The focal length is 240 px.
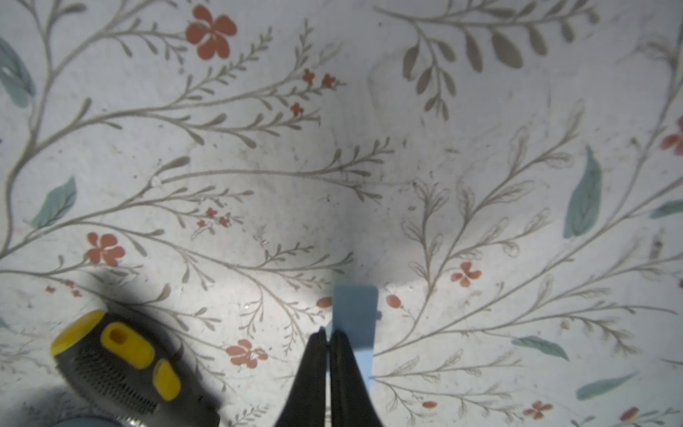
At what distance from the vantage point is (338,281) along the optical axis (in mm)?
107

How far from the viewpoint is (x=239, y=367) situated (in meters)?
0.12

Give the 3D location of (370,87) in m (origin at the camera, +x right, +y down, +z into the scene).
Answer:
(0.013, -0.039, 0.081)

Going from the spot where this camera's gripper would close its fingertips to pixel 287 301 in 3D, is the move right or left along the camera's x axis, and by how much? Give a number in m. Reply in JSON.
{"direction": "left", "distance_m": 0.021}

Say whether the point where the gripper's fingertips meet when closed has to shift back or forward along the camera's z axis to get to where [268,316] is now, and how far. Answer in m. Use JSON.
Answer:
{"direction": "forward", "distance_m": 0.018}

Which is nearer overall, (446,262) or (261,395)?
(446,262)

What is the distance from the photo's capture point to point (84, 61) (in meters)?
0.08

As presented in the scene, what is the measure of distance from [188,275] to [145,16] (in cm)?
8.8

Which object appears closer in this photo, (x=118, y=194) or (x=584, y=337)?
(x=118, y=194)

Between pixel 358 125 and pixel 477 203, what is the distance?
5.6cm

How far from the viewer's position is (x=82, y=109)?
82 millimetres

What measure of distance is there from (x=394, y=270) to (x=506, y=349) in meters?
0.08

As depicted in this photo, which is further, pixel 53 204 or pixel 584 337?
pixel 584 337

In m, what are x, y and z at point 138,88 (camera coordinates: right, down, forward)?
(-0.065, -0.038, 0.081)

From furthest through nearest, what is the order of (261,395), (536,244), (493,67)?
(261,395)
(536,244)
(493,67)

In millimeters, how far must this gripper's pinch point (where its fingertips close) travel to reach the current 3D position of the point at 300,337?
28

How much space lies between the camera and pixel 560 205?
0.10 m

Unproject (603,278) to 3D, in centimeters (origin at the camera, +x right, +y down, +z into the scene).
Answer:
(12.3, 2.9, 10.8)

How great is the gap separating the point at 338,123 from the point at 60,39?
92mm

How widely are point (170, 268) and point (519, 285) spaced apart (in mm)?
156

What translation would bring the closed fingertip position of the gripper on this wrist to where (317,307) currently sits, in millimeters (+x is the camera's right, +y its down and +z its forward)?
(-7, -8, 17)

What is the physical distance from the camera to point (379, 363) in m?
0.12

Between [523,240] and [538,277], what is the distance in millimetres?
21

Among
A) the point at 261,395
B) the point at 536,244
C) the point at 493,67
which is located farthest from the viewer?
the point at 261,395

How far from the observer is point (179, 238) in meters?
0.10

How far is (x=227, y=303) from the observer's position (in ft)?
0.36

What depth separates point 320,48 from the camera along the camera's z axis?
0.08 metres
